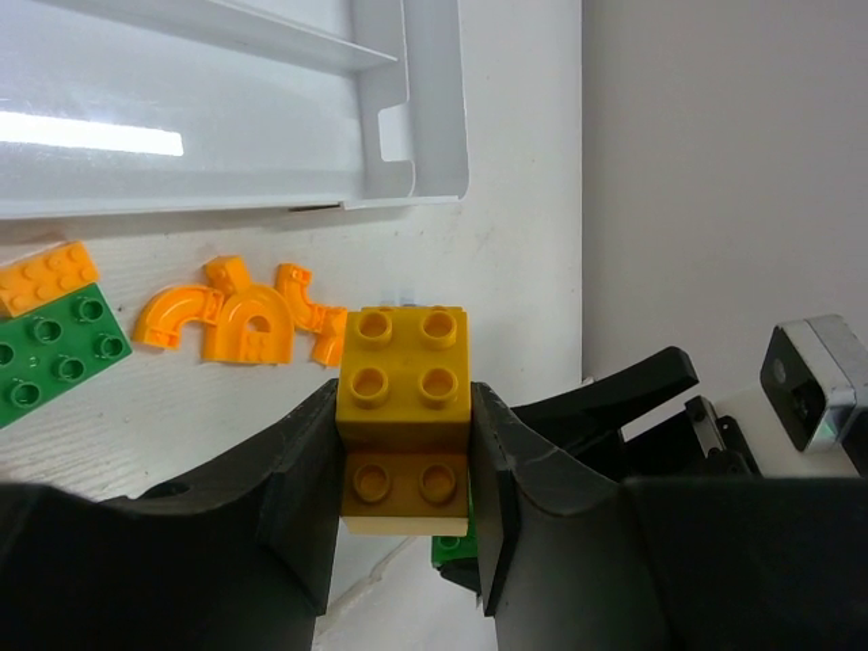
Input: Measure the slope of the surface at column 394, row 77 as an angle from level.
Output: around 86 deg
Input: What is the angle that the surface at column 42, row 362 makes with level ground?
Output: around 4 deg
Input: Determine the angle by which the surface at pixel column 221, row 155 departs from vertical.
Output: around 89 deg
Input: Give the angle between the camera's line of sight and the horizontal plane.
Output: around 32 deg
